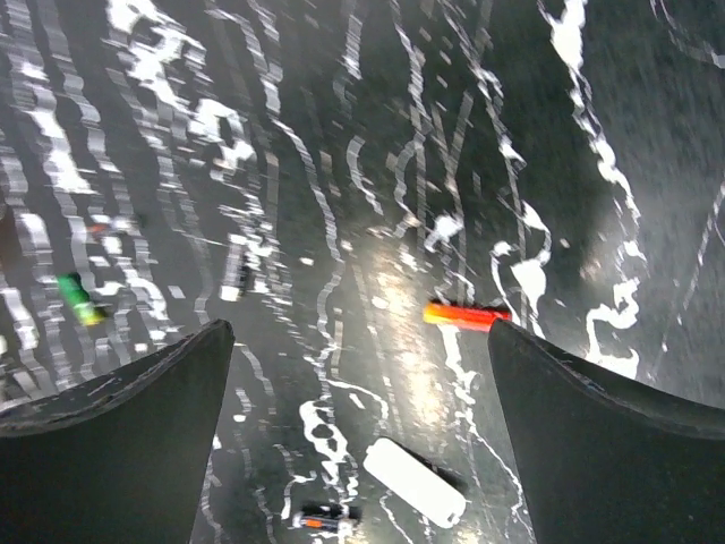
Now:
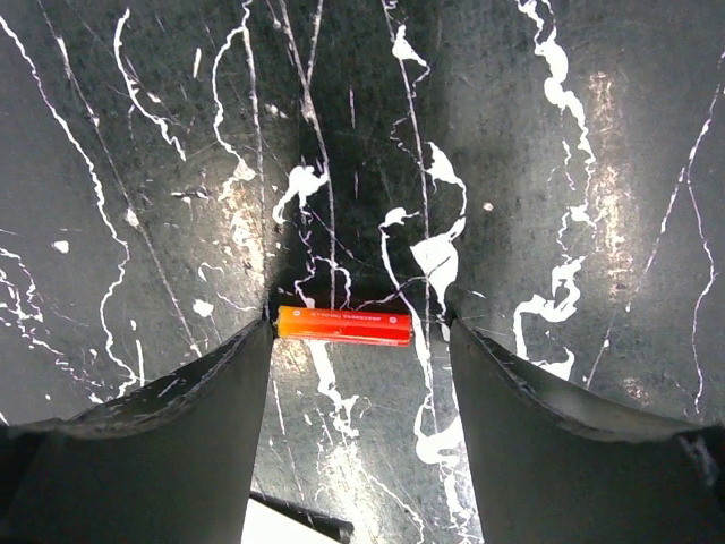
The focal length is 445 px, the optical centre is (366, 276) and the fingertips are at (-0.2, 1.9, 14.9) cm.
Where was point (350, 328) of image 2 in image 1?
[470, 319]
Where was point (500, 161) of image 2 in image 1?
[571, 214]
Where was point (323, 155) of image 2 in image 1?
[459, 211]
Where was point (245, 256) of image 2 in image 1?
[408, 271]
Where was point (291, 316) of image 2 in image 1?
[432, 310]
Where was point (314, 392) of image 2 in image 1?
[444, 366]
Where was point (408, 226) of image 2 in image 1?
[512, 256]
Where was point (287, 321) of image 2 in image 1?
[429, 312]
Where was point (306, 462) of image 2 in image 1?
[435, 421]
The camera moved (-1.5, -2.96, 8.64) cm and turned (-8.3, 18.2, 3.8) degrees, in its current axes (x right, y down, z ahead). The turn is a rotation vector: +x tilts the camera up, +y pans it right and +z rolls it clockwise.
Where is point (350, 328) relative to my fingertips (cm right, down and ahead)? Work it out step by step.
Same point in image 1: (470, 319)
Lens distortion: small
Corrected for the turn = (470, 319) rotated by (8.3, -18.2, -3.8) degrees = (327, 251)
Shift in y = 251 − 328 = -77 px
Pixels from centre = 251 − 276 = -25 px
Depth = (focal length × move down − pixels from centre × move ahead) ÷ shift = (445 × (-2.96) − (-25) × 8.64) ÷ (-77) = (-1317.2 − (-216)) ÷ (-77) = -1101.2 ÷ (-77) = 14.3 cm
Right of the camera = (x − centre x) × depth ÷ focal length = (350 − 366) × 14.3 ÷ 445 = -0.5 cm
Down from the camera = (y − centre y) × depth ÷ focal length = (328 − 276) × 14.3 ÷ 445 = 1.7 cm
Offset = (right, down, depth) − fingertips = (-0.5, 1.7, 14.3) − (-0.2, 1.9, 14.9) = (-0.3, -0.2, -0.6) cm
If I closed now, would that point be between the fingertips? yes
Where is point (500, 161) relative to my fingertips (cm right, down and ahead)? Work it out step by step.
Same point in image 1: (571, 214)
Lens distortion: small
Corrected for the turn = (571, 214) rotated by (8.3, -18.2, -3.8) degrees = (414, 146)
Shift in x = 414 − 500 = -86 px
Pixels from centre = 414 − 366 = 48 px
Depth = (focal length × move right − pixels from centre × move ahead) ÷ shift = (445 × (-1.5) − 48 × 8.64) ÷ (-86) = (-667.5 − 414.72) ÷ (-86) = -1082.22 ÷ (-86) = 12.6 cm
Right of the camera = (x − centre x) × depth ÷ focal length = (500 − 366) × 12.6 ÷ 445 = 3.8 cm
Down from the camera = (y − centre y) × depth ÷ focal length = (161 − 276) × 12.6 ÷ 445 = -3.3 cm
Offset = (right, down, depth) − fingertips = (3.8, -3.3, 12.6) − (-0.2, 1.9, 14.9) = (4.0, -5.2, -2.3) cm
If I closed now, would that point be between the fingertips? no
